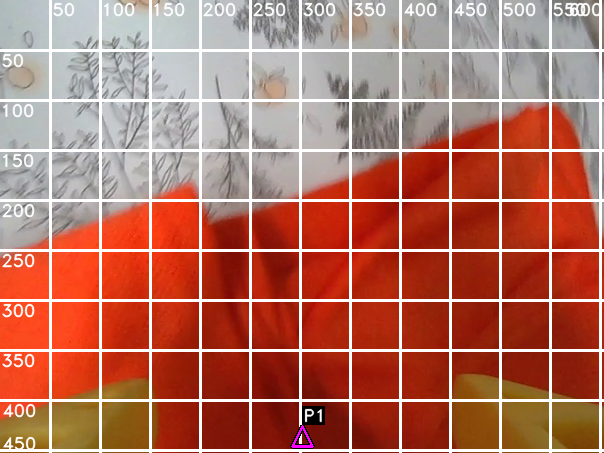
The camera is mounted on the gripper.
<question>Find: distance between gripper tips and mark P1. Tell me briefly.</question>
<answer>Roughly 2.5 inches.</answer>
